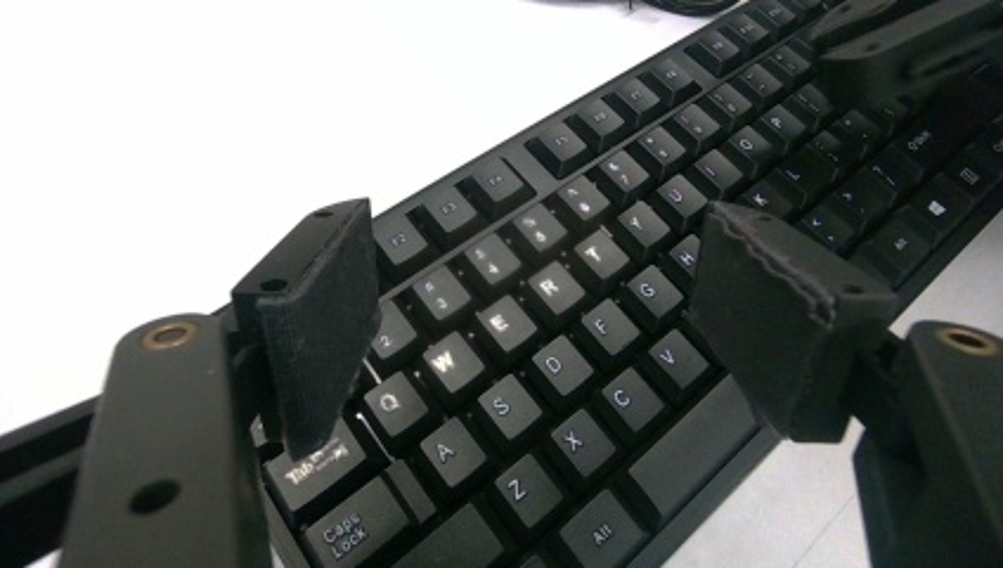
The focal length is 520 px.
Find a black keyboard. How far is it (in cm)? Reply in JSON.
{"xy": [547, 439], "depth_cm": 13.6}
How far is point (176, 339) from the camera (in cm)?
7.4
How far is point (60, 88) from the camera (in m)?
0.199
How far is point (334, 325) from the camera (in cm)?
9.1
